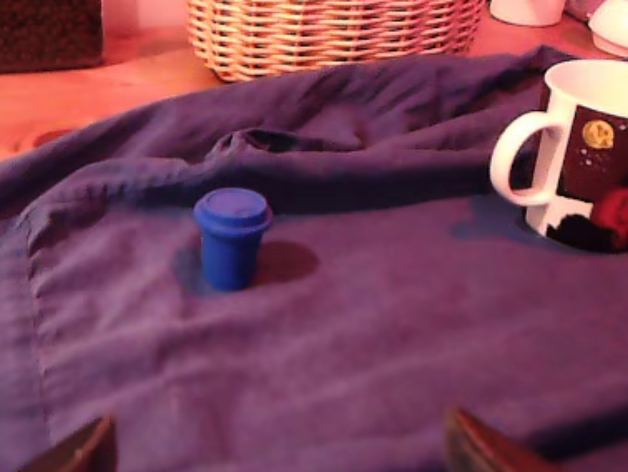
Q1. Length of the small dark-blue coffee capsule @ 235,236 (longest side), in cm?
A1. 4.7 cm

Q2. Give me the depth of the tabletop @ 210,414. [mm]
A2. 283 mm

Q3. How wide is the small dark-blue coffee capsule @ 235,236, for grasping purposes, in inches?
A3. 1.1 in

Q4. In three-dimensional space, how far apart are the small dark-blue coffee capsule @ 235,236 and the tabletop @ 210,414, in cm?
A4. 8.7 cm

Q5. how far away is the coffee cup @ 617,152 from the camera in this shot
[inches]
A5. 14.5 in

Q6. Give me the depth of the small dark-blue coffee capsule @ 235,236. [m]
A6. 0.334 m

